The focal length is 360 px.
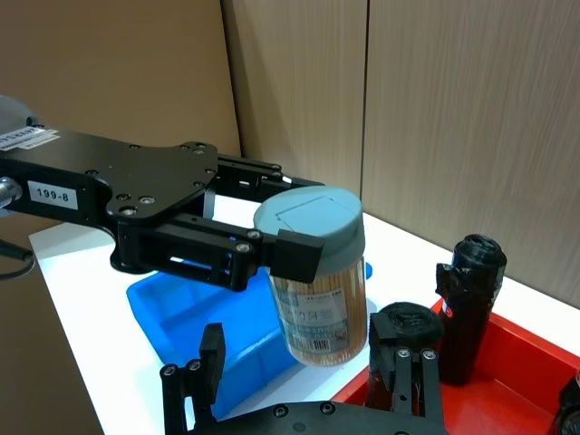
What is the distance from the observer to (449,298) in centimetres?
32.0

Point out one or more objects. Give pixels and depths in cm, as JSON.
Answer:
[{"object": "jar", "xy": [319, 290], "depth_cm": 15.6}]

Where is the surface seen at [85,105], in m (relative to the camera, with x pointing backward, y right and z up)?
(-0.665, -0.381, 0.211)

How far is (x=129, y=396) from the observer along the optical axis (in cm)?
37.7

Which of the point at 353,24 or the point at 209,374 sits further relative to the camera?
the point at 353,24

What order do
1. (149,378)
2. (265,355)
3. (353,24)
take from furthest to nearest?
(353,24), (149,378), (265,355)

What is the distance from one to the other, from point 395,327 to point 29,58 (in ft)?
2.305

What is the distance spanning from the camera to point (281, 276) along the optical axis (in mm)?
142

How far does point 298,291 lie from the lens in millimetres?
158

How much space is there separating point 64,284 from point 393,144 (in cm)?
55.4

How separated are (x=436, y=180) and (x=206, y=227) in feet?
1.563

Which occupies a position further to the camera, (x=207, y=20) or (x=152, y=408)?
(x=207, y=20)

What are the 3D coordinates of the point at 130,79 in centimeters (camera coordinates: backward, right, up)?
(-69.7, -30.9, 27.3)

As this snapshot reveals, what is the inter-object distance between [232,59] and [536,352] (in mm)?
778

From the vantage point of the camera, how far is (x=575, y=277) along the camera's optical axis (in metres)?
0.435

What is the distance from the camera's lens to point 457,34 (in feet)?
1.425

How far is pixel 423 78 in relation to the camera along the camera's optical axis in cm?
48.9

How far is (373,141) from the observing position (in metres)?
0.597
